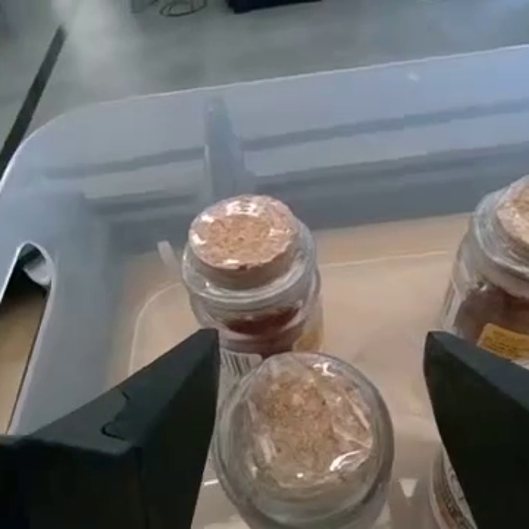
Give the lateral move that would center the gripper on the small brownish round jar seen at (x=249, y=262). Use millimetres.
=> Left 15 millimetres.
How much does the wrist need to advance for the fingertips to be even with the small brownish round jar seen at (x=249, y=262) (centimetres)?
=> 2.1 centimetres.
